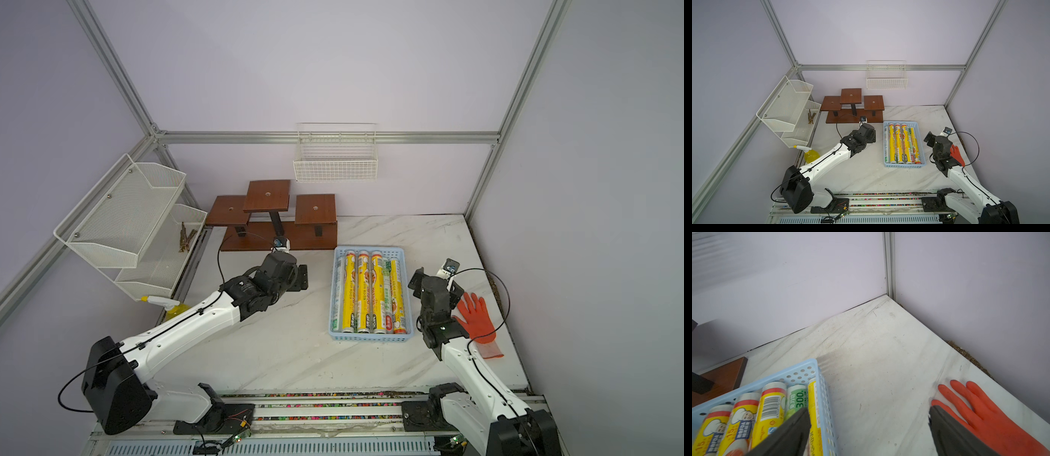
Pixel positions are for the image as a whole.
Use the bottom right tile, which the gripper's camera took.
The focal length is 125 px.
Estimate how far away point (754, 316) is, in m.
0.402
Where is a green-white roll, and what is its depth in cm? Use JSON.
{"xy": [796, 397], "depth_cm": 25.9}
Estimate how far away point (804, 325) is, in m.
0.489
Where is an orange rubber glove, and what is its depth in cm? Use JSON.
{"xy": [982, 412], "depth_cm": 21.6}
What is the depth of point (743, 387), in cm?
25.1
